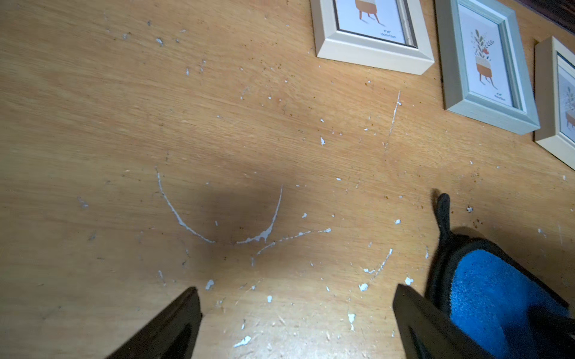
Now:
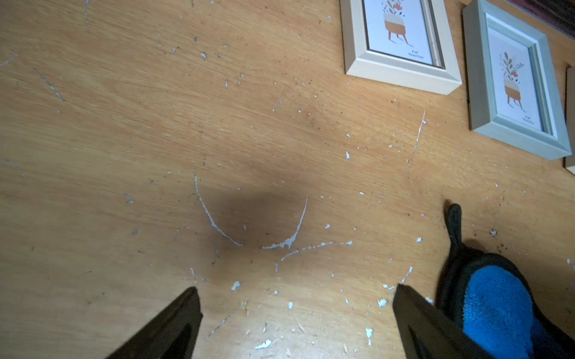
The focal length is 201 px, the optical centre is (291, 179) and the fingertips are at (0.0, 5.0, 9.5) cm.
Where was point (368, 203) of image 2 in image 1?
[346, 189]
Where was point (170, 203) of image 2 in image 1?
[131, 203]
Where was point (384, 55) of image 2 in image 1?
[356, 35]
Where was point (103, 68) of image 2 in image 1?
[41, 59]
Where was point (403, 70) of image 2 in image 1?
[376, 50]
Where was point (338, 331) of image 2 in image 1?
[320, 320]
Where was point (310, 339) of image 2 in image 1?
[291, 331]
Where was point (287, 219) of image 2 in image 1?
[262, 211]
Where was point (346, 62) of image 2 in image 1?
[317, 44]
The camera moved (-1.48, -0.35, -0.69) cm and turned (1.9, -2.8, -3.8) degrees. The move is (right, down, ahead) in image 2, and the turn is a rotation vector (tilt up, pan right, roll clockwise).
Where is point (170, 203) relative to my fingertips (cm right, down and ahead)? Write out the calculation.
Match in image 1: (131, 203)
Lens distortion: small
With the camera's turn undone = (131, 203) rotated by (-1.9, 2.8, 3.8) degrees = (145, 199)
Shift in x = 145 - 170 = -25 px
Pixels from centre = 145 - 291 = -146 px
Depth = (focal length · move right - pixels from centre · move ahead) / shift = (201 · (-1.48) - (-146) · (-0.69)) / (-25) = (-297.48 - 100.74) / (-25) = -398.22 / (-25) = 15.9 cm
Right of the camera ≈ -9.5 cm
Down from the camera ≈ 1.7 cm
Offset = (right, down, depth) - fingertips = (-9.5, 1.7, 15.9) - (0.0, 5.0, 9.5) = (-9.5, -3.3, 6.4) cm
Is that point where the fingertips would close? no
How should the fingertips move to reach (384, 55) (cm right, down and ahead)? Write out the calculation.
Match in image 1: (356, 35)
Lens distortion: small
With the camera's turn undone = (356, 35) rotated by (-1.9, 2.8, 3.8) degrees = (375, 47)
Shift in x = 375 - 384 = -9 px, too small to triangulate
Estimated depth ≈ 22.3 cm
Right of the camera ≈ 10.4 cm
Down from the camera ≈ -13.0 cm
Offset = (right, down, depth) - fingertips = (10.4, -13.0, 22.3) - (0.0, 5.0, 9.5) = (10.4, -18.0, 12.8) cm
Is that point where the fingertips would close? no
